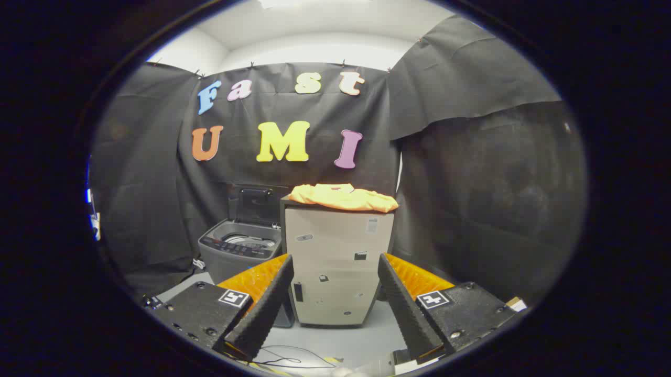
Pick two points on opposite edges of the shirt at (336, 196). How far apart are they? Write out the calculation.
Physical size ~ 35.5 cm
Opposite edges: (290, 193), (396, 201)
Size in the image = sqrt((396 - 290)**2 + (201 - 193)**2) = 106 px
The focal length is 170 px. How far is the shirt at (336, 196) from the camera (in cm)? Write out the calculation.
Distance = focal length * physical size / size in the image = 170 * 35.5 / 106 = 56.9 cm
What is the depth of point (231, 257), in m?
0.458
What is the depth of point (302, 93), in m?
0.999
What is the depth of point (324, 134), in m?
1.067
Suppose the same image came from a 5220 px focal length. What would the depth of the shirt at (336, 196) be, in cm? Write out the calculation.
Distance = focal length * physical size / size in the image = 5220 * 35.5 / 106 = 1748.2 cm
